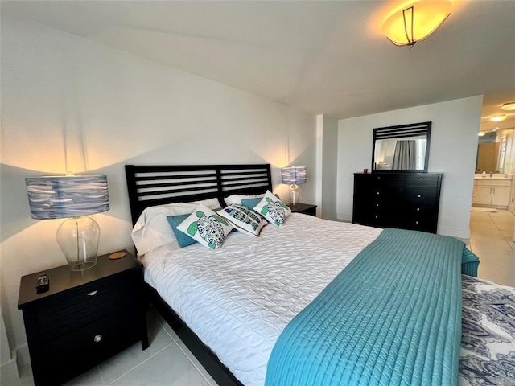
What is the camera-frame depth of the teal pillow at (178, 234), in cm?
191.0
